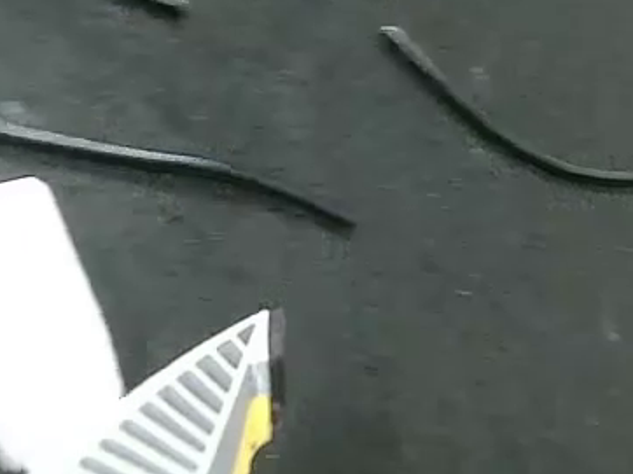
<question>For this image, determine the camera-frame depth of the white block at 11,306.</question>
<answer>About 14.5 centimeters.</answer>
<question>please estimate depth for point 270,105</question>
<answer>About 21.3 centimeters.</answer>
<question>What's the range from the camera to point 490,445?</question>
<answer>About 19.7 centimeters.</answer>
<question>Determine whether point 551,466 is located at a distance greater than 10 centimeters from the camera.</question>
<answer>Yes.</answer>
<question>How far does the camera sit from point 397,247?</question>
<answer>About 21.0 centimeters.</answer>
